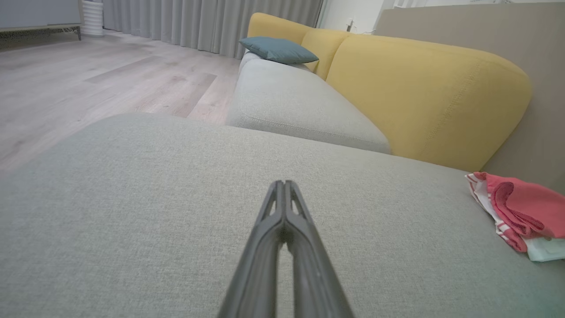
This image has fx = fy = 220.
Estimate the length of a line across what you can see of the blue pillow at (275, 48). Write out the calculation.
Actual size ≈ 64.5 cm
Edges: (239, 41), (317, 58)
Apparent size = √((317 - 239)² + (58 - 41)²) = 80 px
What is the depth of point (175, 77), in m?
1.846
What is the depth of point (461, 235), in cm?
30.8
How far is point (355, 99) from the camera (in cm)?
112.9
